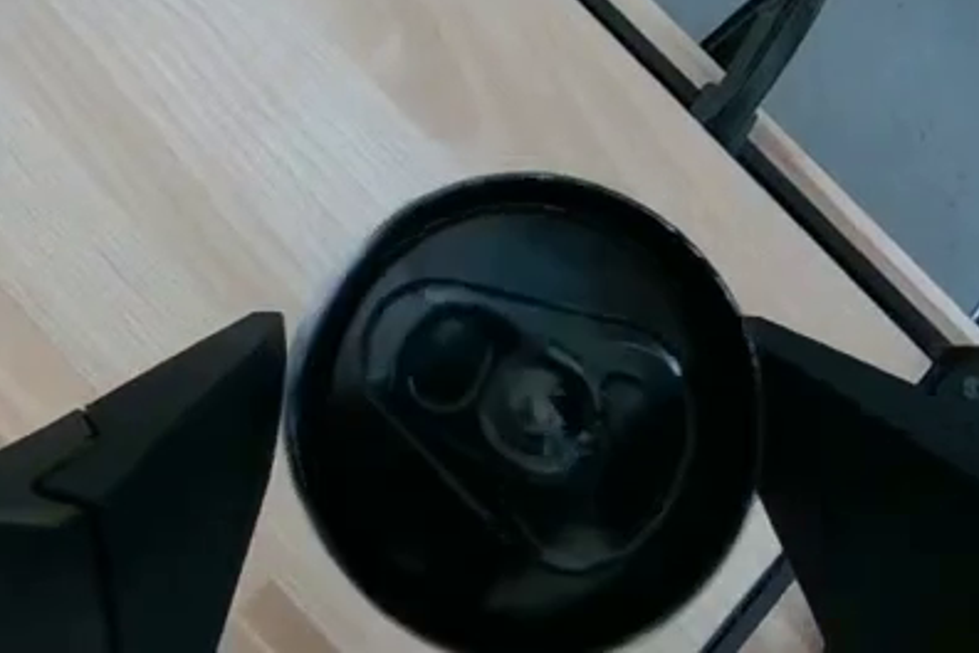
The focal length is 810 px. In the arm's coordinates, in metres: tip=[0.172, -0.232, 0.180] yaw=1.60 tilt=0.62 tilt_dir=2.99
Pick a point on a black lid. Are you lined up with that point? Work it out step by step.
Black lid: at (527, 404)
Spot straight below the gripper: (514, 349)
Error right in the picture ~ -0.003 m
Error up in the picture ~ -0.007 m
Picture right, in the arm's axes = (cos(yaw), sin(yaw)) = (cos(1.60), sin(1.60)) = (-0.029, 1.000)
Picture up, in the arm's axes = (-sin(yaw), cos(yaw)) = (-1.000, -0.029)
Move = error right * picture right + error up * picture up = -0.003 * (-0.029, 1.000) + (-0.007) * (-1.000, -0.029) = (0.007, -0.003) m
Goal = tip + move = (0.172, -0.232) + (0.007, -0.003) = (0.179, -0.235) m
Length of the move = sqrt(0.007**2 + (-0.003)**2) = 0.008 m
Lined up (within 0.02 m)? 0.008 < 0.02, so yes
